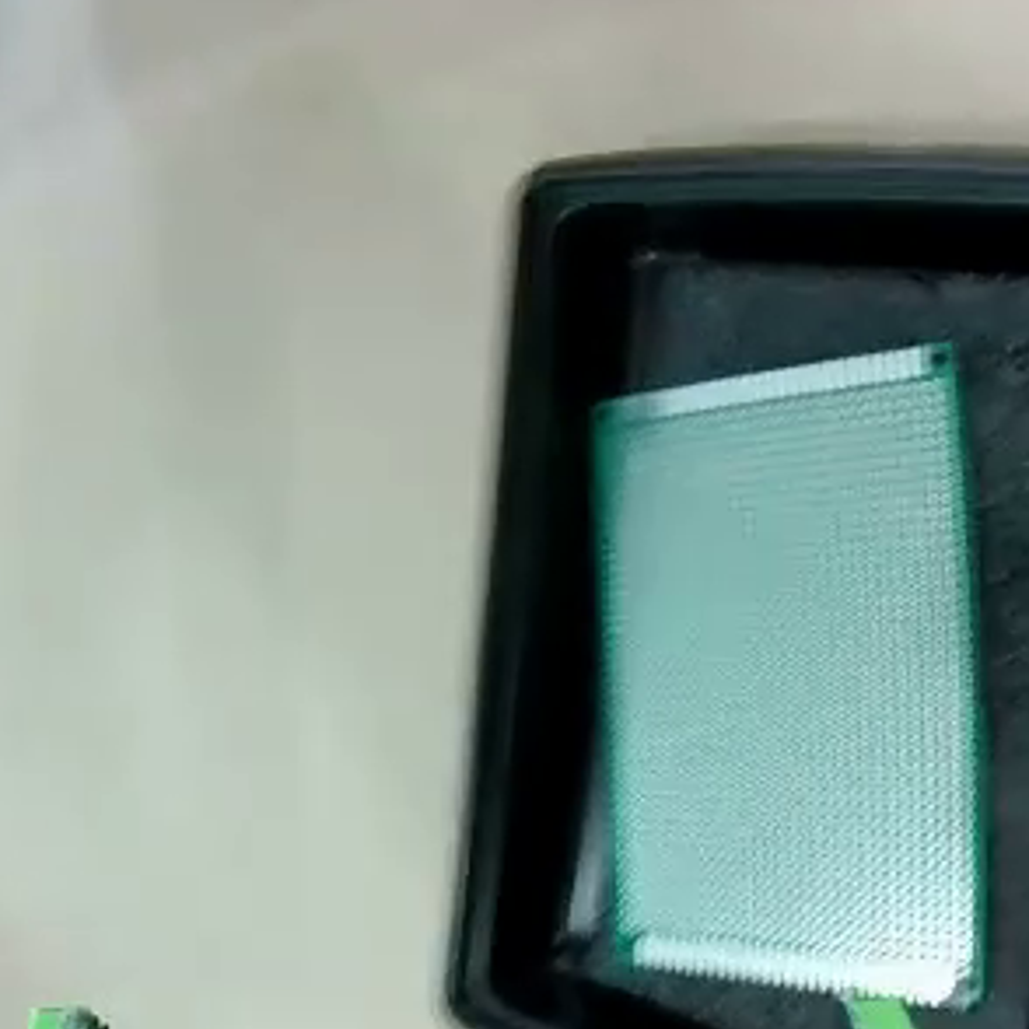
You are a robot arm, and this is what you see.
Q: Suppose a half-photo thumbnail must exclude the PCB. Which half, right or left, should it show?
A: left
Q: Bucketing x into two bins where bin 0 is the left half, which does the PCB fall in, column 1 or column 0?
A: column 1
